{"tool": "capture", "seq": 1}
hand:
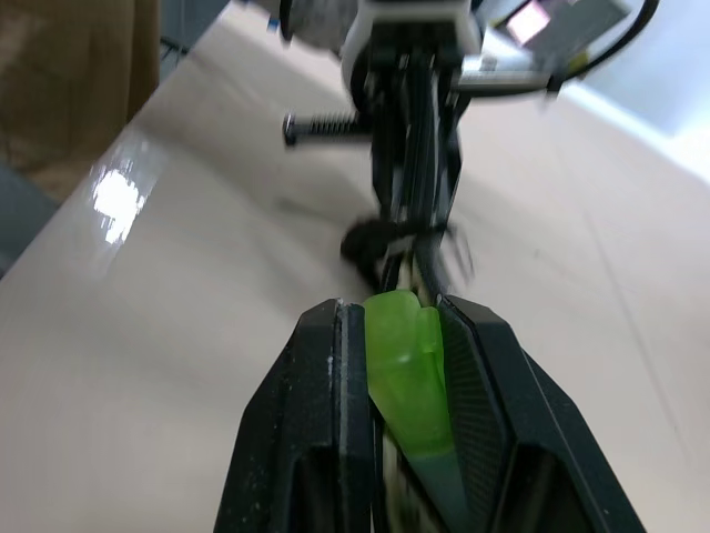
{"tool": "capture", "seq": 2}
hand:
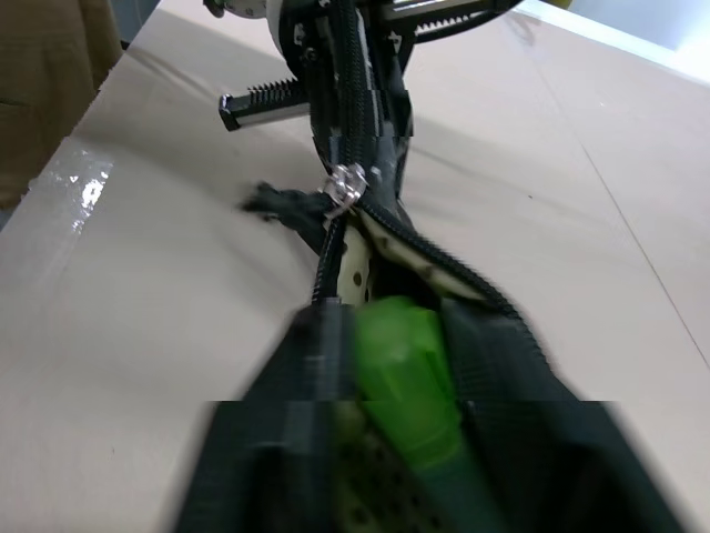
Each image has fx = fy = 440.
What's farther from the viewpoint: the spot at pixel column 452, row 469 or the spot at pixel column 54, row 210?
the spot at pixel column 54, row 210

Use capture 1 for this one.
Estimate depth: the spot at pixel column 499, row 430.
6.1 cm

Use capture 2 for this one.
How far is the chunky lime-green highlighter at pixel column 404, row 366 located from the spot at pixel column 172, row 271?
15.6 cm

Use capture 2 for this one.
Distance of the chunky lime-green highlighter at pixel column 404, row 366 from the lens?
7.7 cm

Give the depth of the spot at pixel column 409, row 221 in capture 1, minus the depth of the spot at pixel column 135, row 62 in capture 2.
-14.0 cm

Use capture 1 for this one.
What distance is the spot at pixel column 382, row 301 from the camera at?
9.6 cm

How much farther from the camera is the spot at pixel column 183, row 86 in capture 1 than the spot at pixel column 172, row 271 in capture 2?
9.1 cm

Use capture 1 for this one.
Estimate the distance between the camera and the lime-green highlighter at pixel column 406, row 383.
8.5 cm

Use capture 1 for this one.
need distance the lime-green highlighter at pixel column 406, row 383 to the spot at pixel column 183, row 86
28.1 cm

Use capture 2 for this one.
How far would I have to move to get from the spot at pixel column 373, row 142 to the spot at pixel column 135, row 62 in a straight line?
25.1 cm

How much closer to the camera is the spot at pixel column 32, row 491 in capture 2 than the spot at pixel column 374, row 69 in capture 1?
4.3 cm

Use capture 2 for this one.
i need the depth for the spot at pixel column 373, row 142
12.2 cm

